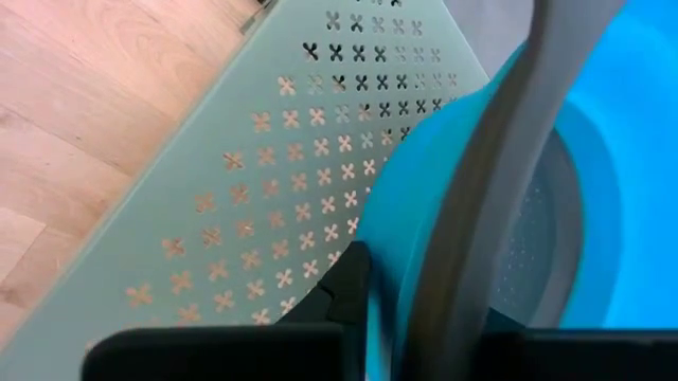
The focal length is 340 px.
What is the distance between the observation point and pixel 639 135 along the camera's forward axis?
146 millimetres

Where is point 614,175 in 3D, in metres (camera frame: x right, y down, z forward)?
(0.125, -0.009, 0.155)

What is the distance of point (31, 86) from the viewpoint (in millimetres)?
191

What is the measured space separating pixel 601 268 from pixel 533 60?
5.91 inches

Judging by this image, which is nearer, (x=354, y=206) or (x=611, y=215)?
(x=354, y=206)

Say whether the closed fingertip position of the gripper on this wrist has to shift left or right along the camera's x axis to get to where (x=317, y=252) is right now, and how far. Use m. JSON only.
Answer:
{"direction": "left", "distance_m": 0.019}

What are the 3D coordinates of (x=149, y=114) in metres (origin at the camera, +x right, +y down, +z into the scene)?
(-0.127, -0.053, 0.226)

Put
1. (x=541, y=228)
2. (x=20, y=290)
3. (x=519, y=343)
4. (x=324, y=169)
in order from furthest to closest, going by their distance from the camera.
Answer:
(x=20, y=290), (x=541, y=228), (x=324, y=169), (x=519, y=343)

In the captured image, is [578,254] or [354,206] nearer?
[354,206]

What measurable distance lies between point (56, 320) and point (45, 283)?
0.519 ft

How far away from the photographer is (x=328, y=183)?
0.425 ft

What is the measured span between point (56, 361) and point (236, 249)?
52 mm

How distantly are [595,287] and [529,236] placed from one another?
5.1 cm

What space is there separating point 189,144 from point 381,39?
0.087m

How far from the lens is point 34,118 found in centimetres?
19.3

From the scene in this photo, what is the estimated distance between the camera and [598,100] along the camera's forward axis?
5.50 inches

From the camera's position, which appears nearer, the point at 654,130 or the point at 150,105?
the point at 654,130

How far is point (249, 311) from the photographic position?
0.377ft

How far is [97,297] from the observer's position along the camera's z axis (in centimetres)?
9.0

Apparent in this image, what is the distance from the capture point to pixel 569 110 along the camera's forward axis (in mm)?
144

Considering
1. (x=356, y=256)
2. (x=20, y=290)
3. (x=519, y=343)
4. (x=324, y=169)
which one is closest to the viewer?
(x=519, y=343)

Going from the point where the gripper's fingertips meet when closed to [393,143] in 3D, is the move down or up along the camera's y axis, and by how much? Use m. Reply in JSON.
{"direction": "up", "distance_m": 0.041}

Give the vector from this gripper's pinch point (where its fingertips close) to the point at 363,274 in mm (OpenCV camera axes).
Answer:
(-5, 0, -29)

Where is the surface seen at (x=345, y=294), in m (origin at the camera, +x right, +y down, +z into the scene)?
(0.001, 0.021, 0.070)

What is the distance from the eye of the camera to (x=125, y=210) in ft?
0.303

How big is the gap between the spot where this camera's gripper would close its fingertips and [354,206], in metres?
0.032

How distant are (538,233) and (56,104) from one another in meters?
0.268
